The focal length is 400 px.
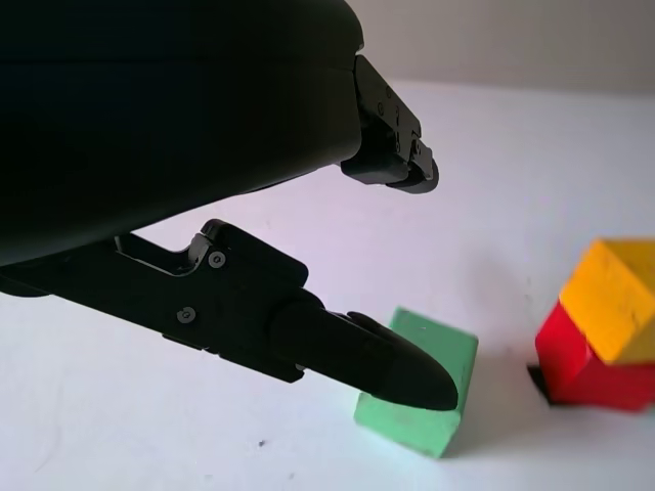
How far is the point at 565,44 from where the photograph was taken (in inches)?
19.93

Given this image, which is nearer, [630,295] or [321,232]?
[630,295]

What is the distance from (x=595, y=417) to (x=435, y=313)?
0.351ft

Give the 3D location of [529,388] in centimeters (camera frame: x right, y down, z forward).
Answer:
(12.4, 8.9, 24.3)

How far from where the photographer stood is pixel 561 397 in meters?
0.234

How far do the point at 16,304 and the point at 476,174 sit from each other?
407 mm

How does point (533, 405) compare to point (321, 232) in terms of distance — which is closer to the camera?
point (533, 405)

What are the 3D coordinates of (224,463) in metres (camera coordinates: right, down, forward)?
(-0.050, 0.109, 0.195)

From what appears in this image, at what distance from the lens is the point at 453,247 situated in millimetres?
327

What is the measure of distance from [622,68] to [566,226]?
12.48 inches

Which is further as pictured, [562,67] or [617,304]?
[562,67]

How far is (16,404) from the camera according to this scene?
210 millimetres

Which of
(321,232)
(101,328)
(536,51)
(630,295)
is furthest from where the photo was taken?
(536,51)

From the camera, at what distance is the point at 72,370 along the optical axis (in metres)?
0.227

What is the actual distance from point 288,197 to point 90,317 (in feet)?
0.606

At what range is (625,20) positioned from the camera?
48.8cm

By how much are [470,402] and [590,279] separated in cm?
9.5

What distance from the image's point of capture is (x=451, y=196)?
38.3 centimetres

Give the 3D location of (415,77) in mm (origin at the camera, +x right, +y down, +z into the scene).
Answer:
(122, -228, 554)

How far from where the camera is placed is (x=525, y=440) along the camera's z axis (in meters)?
0.219

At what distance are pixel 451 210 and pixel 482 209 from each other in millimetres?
30

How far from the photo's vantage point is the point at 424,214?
360mm

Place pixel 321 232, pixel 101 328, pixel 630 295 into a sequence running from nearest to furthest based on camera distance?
pixel 630 295 < pixel 101 328 < pixel 321 232
